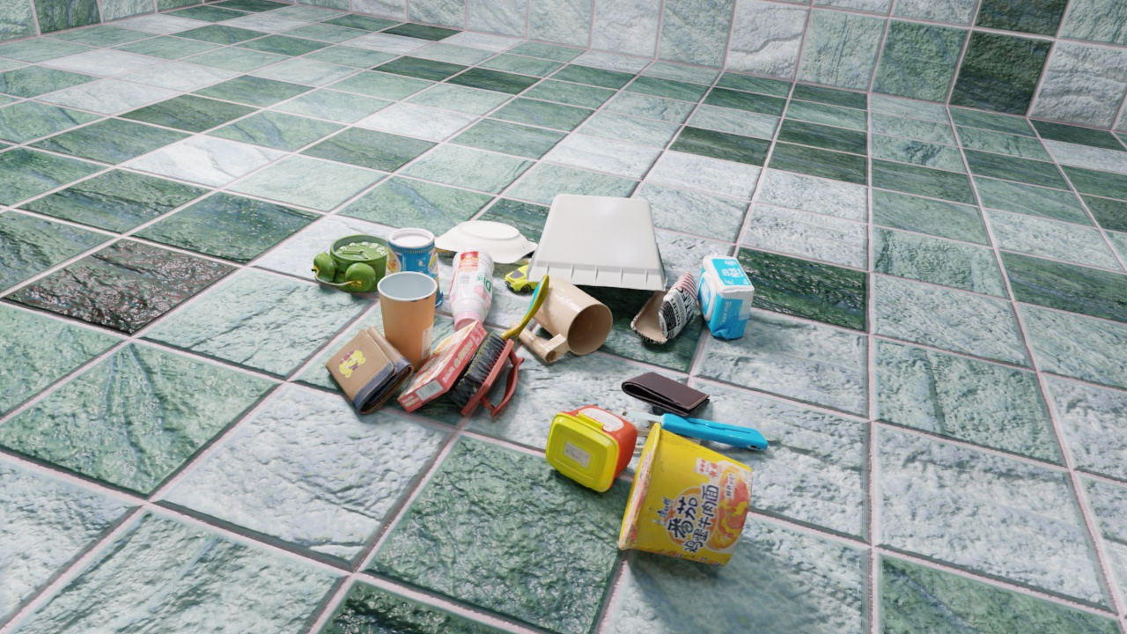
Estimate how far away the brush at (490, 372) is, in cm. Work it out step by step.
Opposite edges: (512, 339), (464, 415)
Real size parallel to the image plane: about 12.1 cm
Size in the image = sqrt((512 - 464)^2 + (415 - 339)^2) = 90 px
Focal length: about 810 px
Depth = focal length * real size / size in the image = 810 * 12.1 / 90 = 108.9 cm
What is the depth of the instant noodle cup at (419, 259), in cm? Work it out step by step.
Opposite edges: (425, 229), (436, 305)
Real size parallel to the image plane: about 12.0 cm
Size in the image = sqrt((436 - 425)^2 + (305 - 229)^2) = 77 px
Depth = focal length * real size / size in the image = 810 * 12.0 / 77 = 126.2 cm
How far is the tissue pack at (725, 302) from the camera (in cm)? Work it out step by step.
Opposite edges: (726, 256), (726, 339)
Real size parallel to the image plane: about 13.4 cm
Size in the image = 339 - 256 = 83 px
Depth = focal length * real size / size in the image = 810 * 13.4 / 83 = 130.8 cm
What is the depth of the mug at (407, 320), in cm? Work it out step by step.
Opposite edges: (425, 274), (415, 370)
Real size parallel to the image plane: about 13.2 cm
Size in the image = sqrt((425 - 415)^2 + (370 - 274)^2) = 97 px
Depth = focal length * real size / size in the image = 810 * 13.2 / 97 = 110.2 cm
